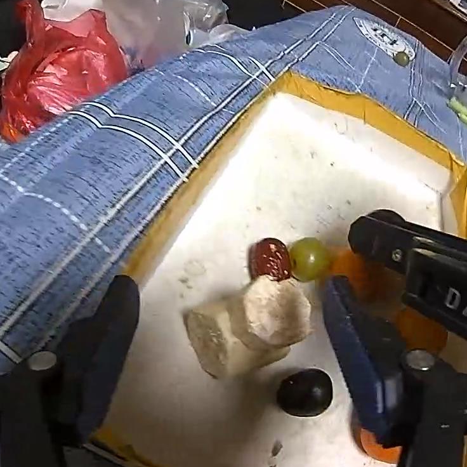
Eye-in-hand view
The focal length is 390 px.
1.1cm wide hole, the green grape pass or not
no

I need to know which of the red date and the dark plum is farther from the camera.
the red date

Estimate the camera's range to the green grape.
20.1cm

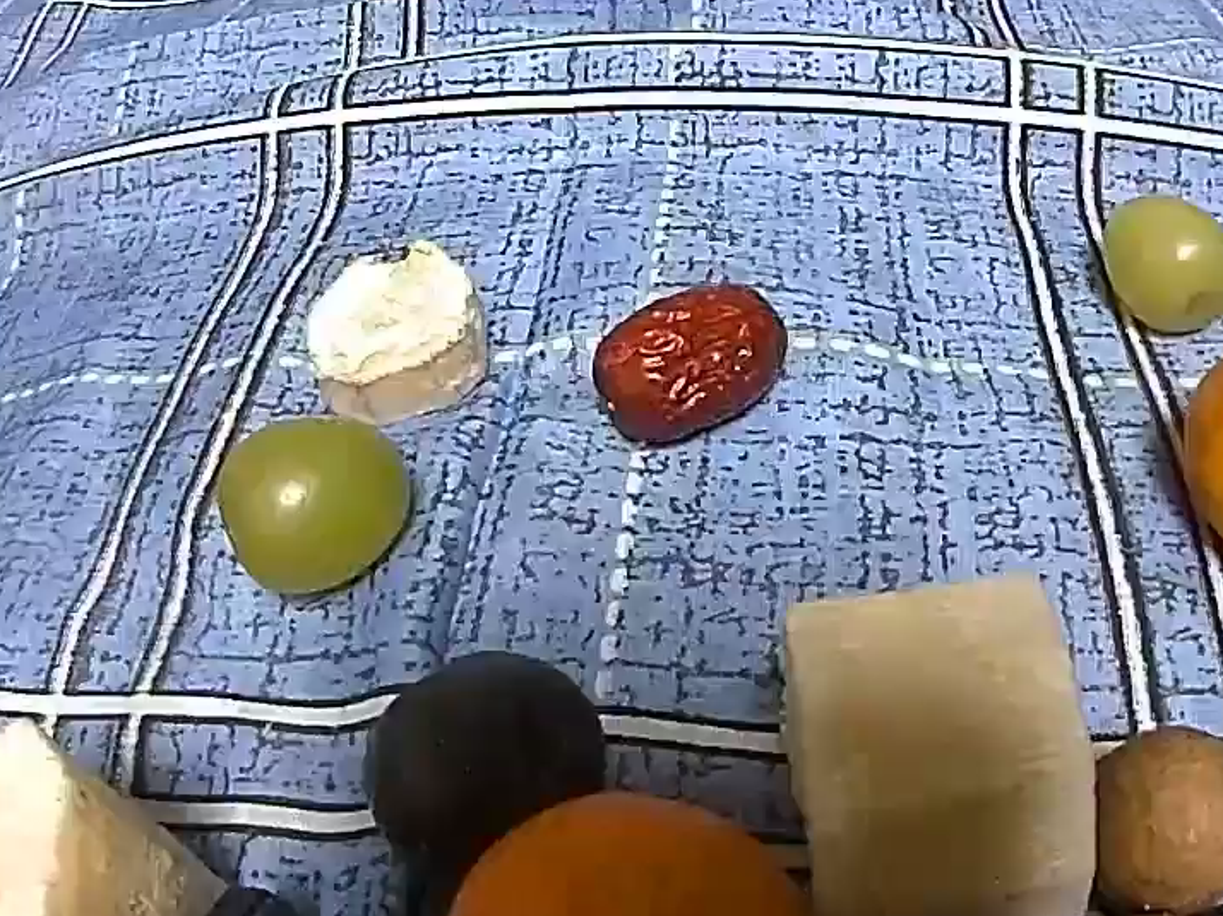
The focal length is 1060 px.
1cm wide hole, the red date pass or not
no

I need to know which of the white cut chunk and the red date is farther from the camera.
the red date

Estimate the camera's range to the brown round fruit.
9.9cm

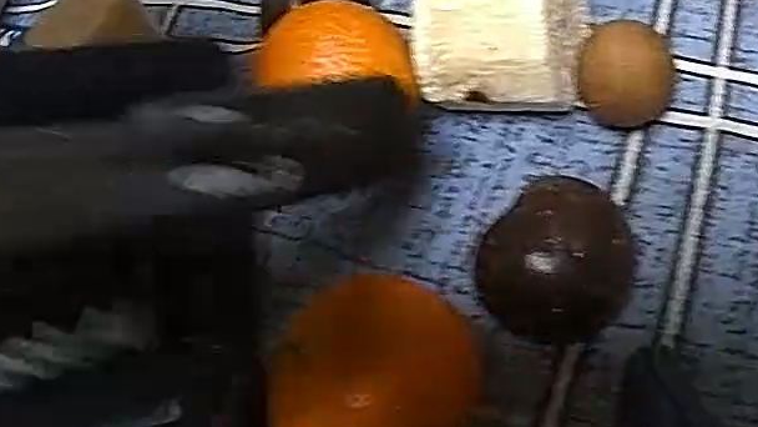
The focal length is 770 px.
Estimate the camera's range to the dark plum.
12.2cm

